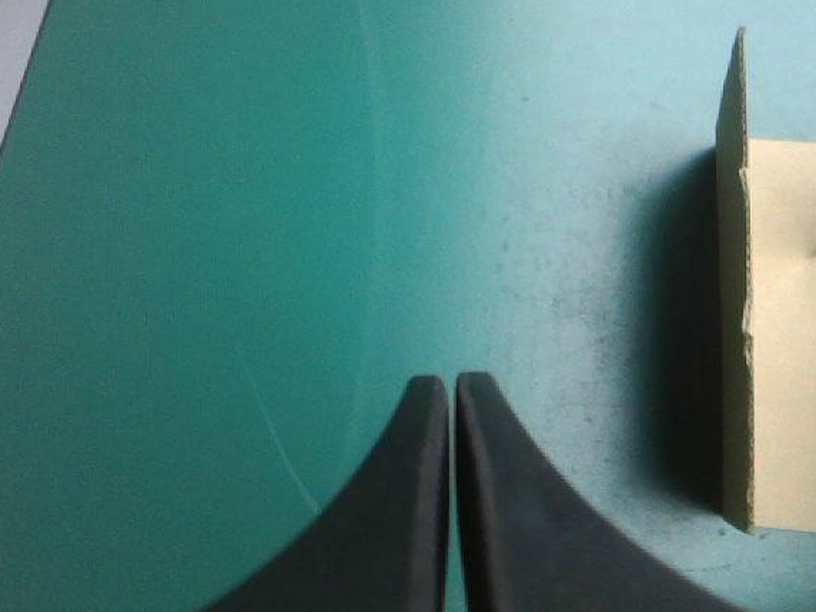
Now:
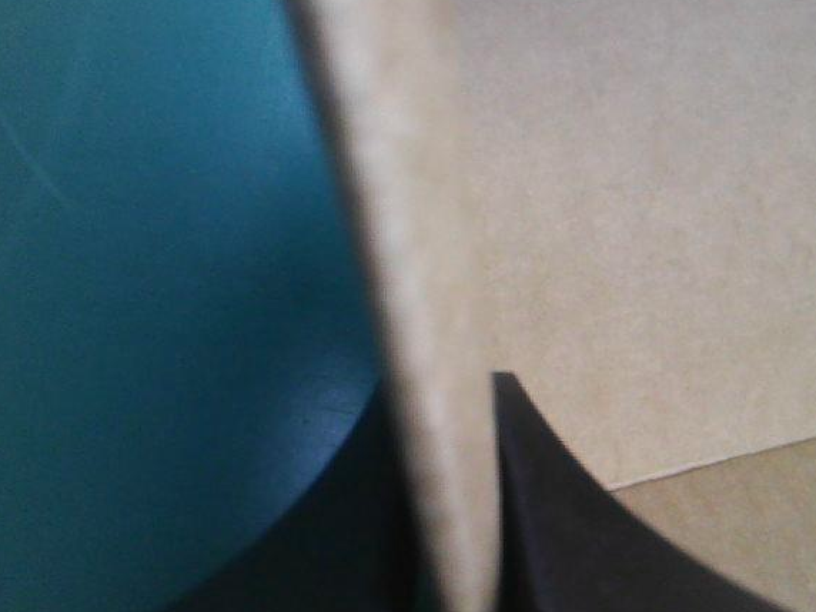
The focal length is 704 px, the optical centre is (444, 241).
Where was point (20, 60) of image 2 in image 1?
[303, 436]
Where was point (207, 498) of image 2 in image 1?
out of view
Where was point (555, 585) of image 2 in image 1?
on the gripper
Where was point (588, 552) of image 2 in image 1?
on the gripper
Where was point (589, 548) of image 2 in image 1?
on the gripper
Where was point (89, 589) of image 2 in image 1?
out of view
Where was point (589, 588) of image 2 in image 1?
on the gripper
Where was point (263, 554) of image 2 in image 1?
on the gripper
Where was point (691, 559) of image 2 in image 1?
on the gripper
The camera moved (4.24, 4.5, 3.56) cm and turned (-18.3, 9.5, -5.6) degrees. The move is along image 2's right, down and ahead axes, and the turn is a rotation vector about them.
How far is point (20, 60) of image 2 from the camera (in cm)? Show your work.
In image 1: (303, 436)
Lens distortion: small
With the camera's turn undone = (303, 436) rotated by (18.3, -9.5, 5.6) degrees = (175, 189)
Parallax in x = 175 - 20 = 155 px
Pixels from centre = 175 - 444 = -269 px
Depth = (focal length × move right - pixels from centre × move ahead) / parallax = (704 × 4.24 - (-269) × 3.56) / 155 = (2984.96 - (-957.64)) / 155 = 3942.6 / 155 = 25.4 cm
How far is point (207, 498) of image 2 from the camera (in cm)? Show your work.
In image 1: out of view, so can't triangulate
Depth ≈ 28.4 cm
